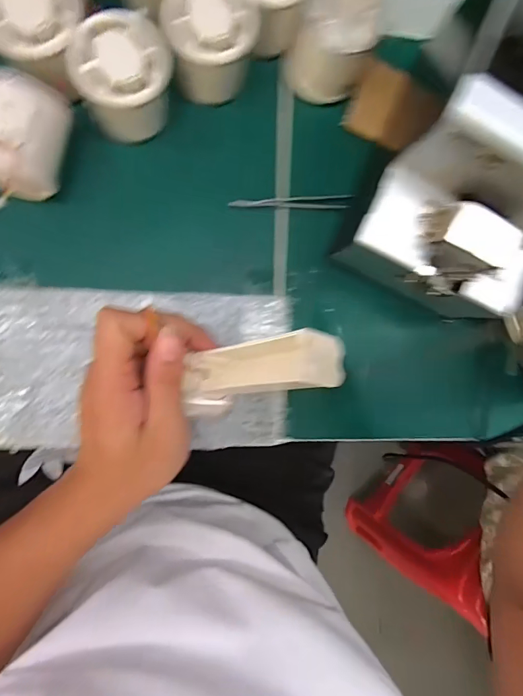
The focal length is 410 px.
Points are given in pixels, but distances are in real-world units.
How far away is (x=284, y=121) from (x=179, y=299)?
6.76 inches

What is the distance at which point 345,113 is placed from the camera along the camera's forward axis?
0.34 m

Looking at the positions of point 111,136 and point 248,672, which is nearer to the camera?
point 248,672

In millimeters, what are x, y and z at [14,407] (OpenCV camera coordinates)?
(-184, 45, 312)

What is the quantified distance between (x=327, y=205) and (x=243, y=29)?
132mm

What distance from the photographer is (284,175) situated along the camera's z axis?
1.129 feet

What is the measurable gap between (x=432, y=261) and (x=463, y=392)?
0.495 ft

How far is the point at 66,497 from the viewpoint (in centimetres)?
25.7

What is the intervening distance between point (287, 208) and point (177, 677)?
328 mm

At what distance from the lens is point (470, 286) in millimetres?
280

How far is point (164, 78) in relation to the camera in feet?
0.91

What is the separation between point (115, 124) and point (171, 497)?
33.7 cm

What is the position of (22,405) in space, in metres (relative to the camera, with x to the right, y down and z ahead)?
(-0.179, 0.044, 0.312)

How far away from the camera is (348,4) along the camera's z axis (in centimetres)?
28.8

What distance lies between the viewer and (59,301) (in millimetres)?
319

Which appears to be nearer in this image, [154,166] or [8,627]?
[8,627]

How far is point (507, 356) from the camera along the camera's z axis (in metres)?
0.37

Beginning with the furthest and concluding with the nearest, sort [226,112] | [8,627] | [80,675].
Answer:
1. [226,112]
2. [8,627]
3. [80,675]

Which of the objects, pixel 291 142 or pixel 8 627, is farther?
pixel 291 142

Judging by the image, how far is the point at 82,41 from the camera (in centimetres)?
26.4

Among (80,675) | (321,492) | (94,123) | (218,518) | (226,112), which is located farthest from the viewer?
(321,492)

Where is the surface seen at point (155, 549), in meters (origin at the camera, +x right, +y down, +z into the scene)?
(-0.087, 0.167, 0.336)

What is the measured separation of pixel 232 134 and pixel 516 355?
0.32m
